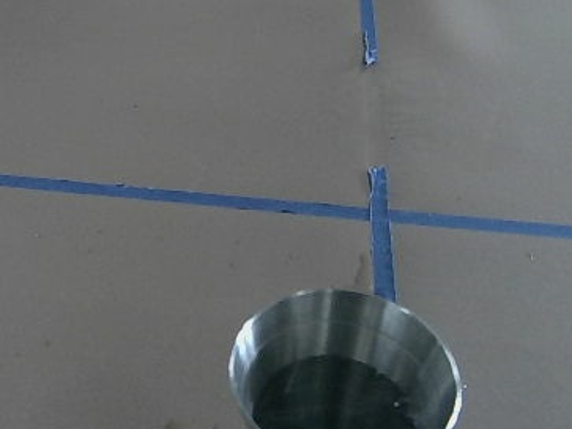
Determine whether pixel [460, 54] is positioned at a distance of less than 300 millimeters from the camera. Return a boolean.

false

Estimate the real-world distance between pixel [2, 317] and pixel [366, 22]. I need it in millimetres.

about 355 millimeters

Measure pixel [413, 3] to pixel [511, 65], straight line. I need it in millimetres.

about 106 millimeters

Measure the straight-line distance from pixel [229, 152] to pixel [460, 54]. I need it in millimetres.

about 202 millimeters

